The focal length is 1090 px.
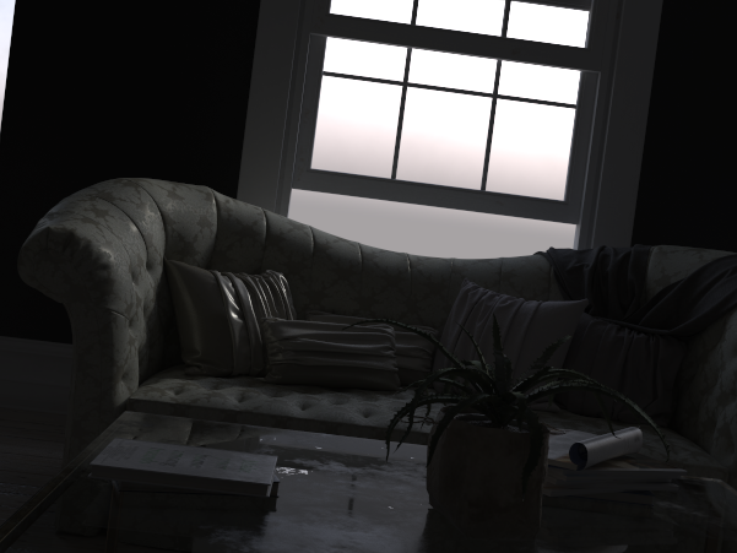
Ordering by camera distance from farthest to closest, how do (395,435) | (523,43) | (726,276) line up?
(523,43)
(726,276)
(395,435)

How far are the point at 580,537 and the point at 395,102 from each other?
3394 millimetres

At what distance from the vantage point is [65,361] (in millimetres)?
5126

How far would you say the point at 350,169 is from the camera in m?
5.10

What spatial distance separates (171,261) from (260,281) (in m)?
0.36

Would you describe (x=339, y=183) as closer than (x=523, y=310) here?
No

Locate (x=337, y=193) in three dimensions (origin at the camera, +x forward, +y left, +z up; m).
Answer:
(5.08, 0.14, 0.39)

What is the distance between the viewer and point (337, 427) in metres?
3.54

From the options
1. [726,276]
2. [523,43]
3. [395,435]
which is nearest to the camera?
[395,435]

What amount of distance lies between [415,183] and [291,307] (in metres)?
1.09

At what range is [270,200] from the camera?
499 centimetres

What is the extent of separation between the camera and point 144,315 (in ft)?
12.8

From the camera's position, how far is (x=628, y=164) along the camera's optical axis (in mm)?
5025

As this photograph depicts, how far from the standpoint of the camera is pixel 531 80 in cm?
510

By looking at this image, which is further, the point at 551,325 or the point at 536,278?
the point at 536,278

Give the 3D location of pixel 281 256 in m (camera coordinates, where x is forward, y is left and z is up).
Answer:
(4.44, 0.35, 0.08)

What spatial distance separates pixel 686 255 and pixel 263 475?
9.43 feet

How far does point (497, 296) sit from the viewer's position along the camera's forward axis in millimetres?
4332

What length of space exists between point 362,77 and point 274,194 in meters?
0.69

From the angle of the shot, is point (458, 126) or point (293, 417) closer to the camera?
point (293, 417)

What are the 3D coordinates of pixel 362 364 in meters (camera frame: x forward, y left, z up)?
(3.99, 0.02, -0.32)

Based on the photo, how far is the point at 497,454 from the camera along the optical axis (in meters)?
1.85

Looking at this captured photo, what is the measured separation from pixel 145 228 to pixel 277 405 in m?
0.86
